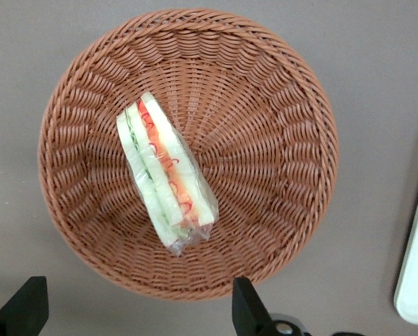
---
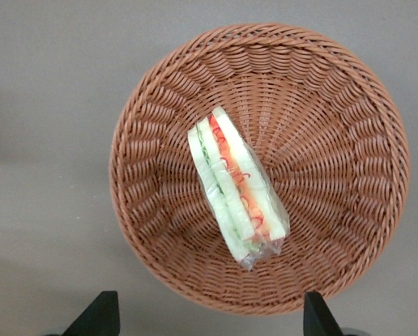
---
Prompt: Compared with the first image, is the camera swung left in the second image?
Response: Yes.

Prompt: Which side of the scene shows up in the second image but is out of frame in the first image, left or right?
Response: Left.

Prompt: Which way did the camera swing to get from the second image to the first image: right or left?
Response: Right.

